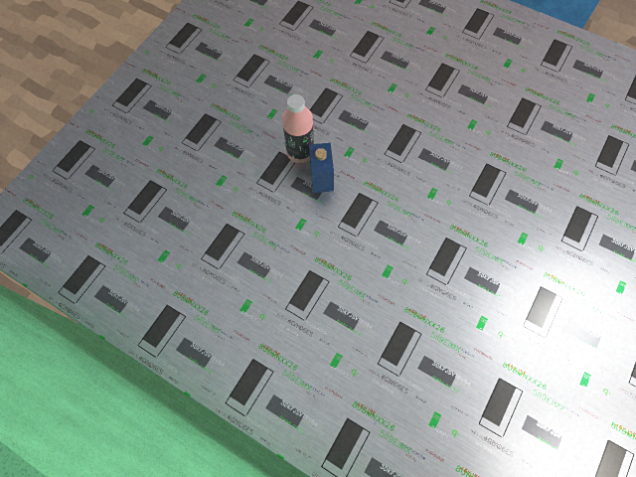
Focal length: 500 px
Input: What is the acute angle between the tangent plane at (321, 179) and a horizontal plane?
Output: 90°
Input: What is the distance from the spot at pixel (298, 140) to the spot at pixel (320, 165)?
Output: 0.07 meters
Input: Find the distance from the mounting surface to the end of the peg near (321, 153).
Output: 0.01 meters
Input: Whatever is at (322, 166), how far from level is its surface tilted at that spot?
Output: 1°
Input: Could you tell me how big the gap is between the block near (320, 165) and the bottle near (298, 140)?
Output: 0.01 meters
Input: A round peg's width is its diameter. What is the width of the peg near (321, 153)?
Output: 0.02 meters
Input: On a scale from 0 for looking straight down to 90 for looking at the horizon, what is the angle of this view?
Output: 23°
